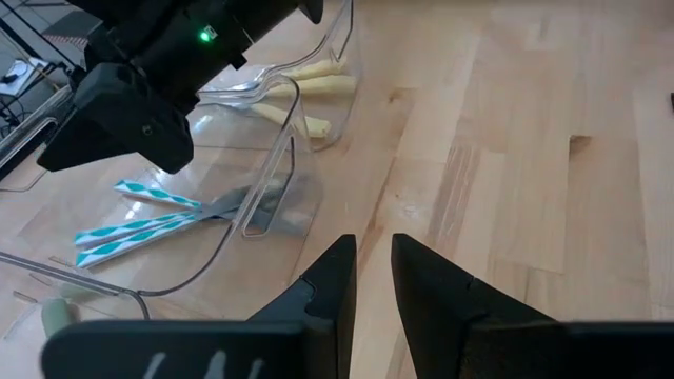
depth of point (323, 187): 0.314 m.
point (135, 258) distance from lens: 0.306 m.
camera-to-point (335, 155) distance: 0.335 m.
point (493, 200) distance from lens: 0.269 m.
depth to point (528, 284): 0.226 m.
